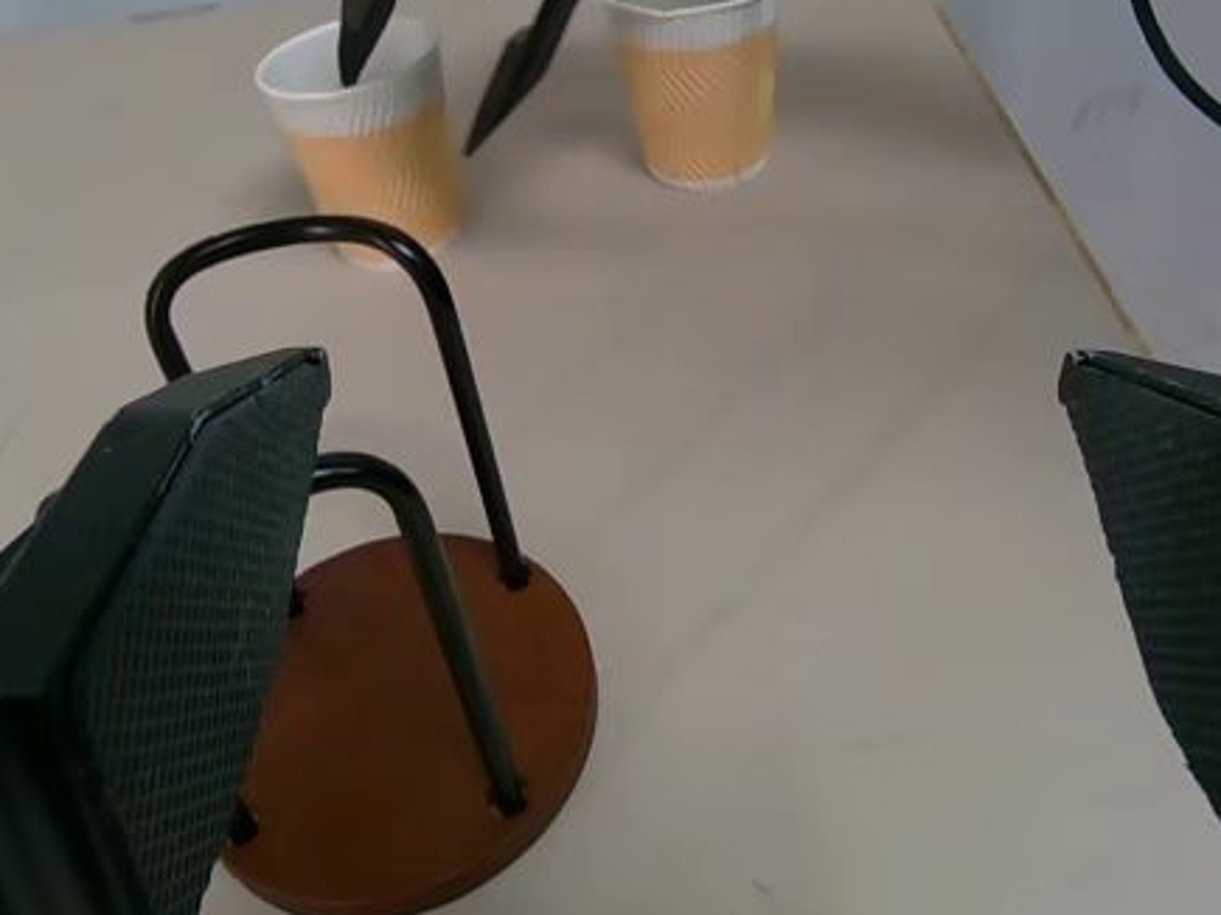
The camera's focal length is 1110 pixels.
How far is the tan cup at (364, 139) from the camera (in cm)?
42.6
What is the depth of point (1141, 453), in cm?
9.1
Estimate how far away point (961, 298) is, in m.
0.376
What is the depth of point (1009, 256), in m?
0.390
